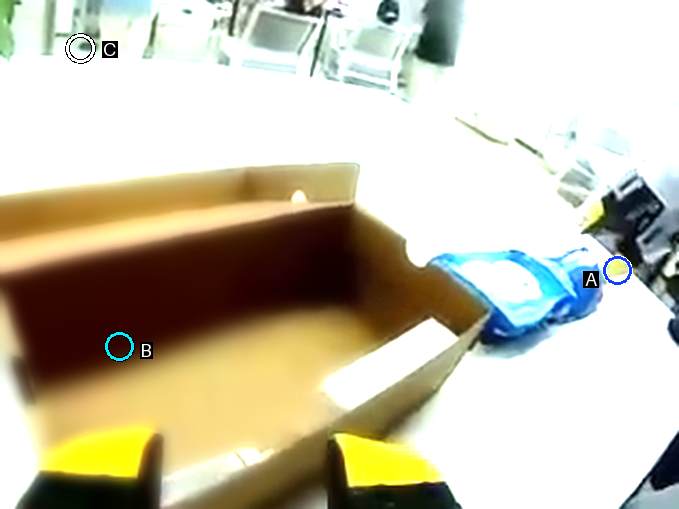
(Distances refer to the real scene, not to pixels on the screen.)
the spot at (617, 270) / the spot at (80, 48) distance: 306.9 centimetres.
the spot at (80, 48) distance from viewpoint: 237.6 centimetres.
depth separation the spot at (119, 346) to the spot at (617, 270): 13.5 centimetres.
